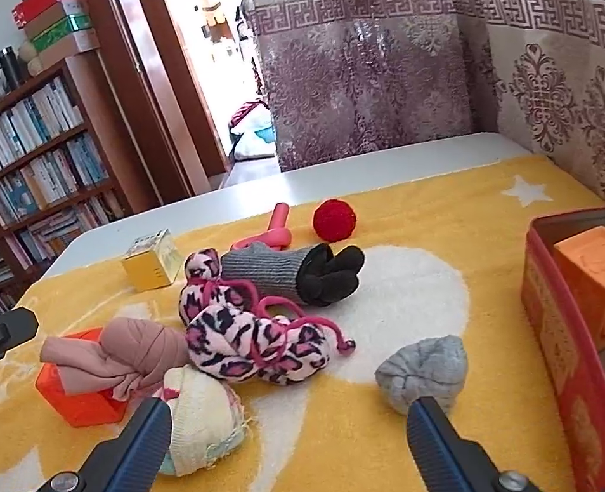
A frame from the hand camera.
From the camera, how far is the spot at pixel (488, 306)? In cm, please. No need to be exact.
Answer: ~25 cm
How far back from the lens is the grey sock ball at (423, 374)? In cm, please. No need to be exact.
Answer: ~18 cm
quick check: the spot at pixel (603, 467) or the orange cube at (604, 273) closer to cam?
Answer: the spot at pixel (603, 467)
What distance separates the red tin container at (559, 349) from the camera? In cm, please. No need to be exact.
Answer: ~17 cm
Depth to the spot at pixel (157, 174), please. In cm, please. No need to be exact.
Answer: ~153 cm
